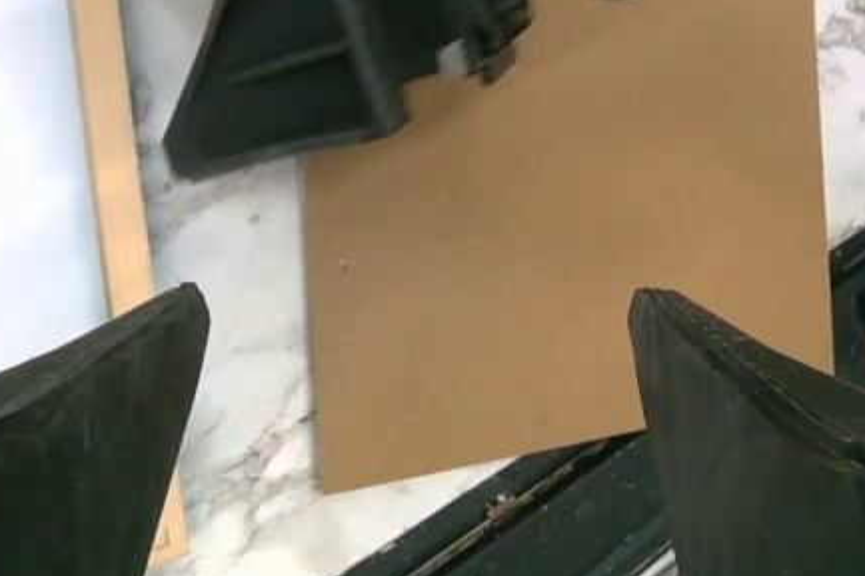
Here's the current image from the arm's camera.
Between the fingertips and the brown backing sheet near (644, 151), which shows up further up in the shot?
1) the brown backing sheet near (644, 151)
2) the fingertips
1
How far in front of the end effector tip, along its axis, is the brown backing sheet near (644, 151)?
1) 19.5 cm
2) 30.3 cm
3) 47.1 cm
1
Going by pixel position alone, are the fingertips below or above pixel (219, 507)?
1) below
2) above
2
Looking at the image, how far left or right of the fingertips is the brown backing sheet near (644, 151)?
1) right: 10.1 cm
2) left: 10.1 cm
1
